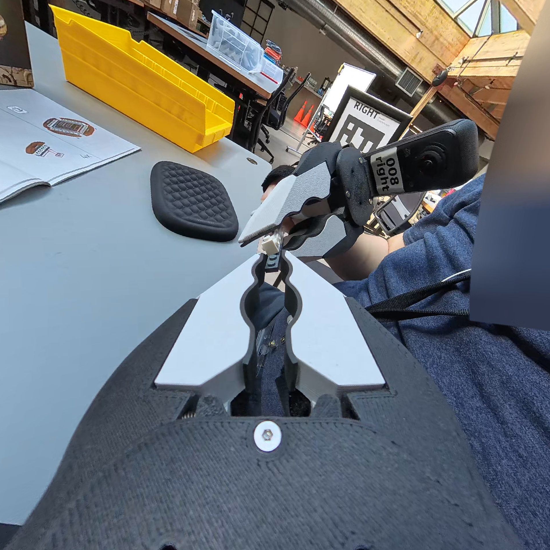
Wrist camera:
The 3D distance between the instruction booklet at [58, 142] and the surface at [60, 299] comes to 270mm.
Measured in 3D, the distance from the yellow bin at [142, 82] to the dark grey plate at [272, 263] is 522mm.
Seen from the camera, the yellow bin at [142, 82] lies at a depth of 434mm.
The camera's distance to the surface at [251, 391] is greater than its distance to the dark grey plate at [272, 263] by 116mm.
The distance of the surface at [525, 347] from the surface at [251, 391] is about 233mm.
